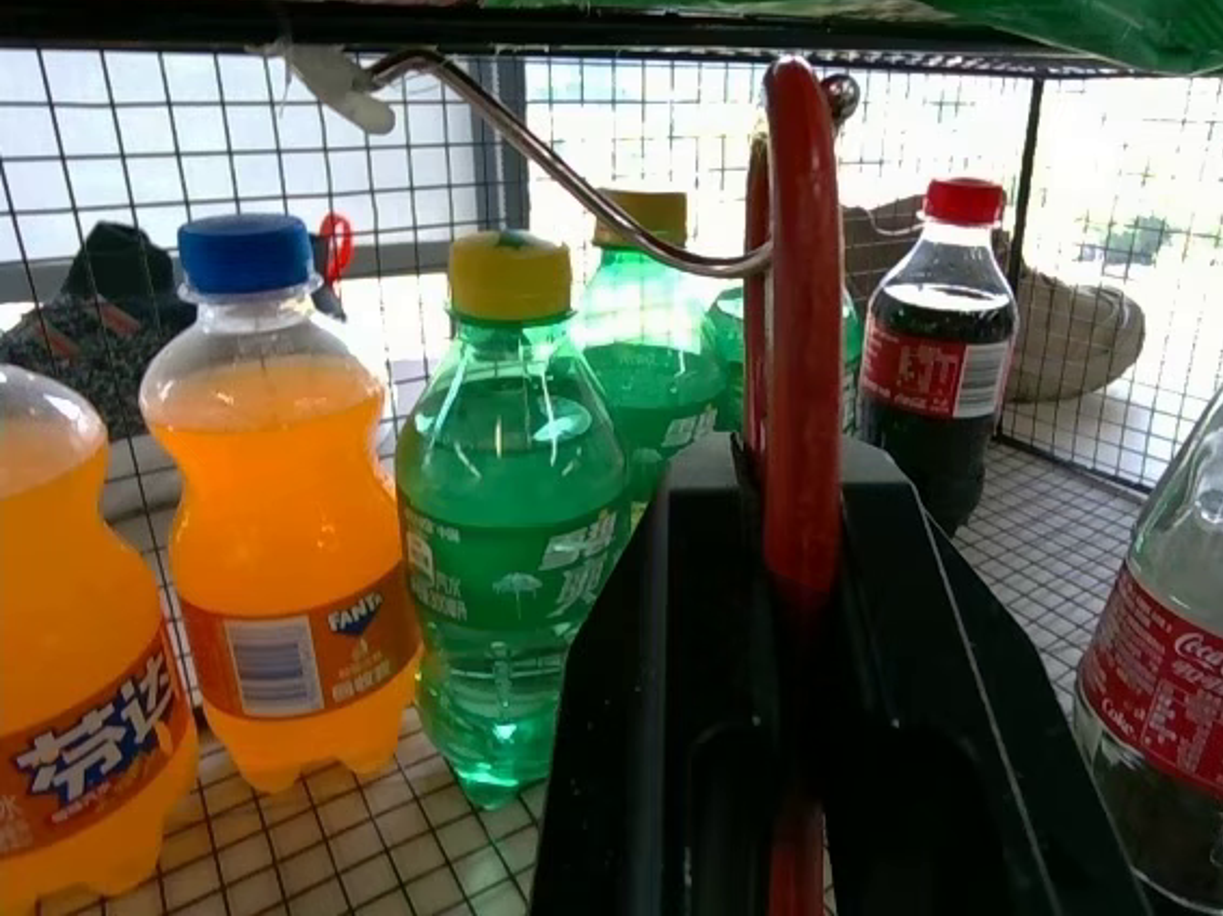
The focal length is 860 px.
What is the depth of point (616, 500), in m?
0.22
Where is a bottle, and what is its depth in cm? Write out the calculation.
Location: (262, 398)
Edges: (175, 516), (385, 477)
Size in the image = sqrt((385 - 175)**2 + (516 - 477)**2) = 214 px
True size ~ 5.4 cm
Depth = focal length * true size / size in the image = 860 * 5.4 / 214 = 21.7 cm
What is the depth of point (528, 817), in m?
0.24
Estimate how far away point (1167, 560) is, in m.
0.18
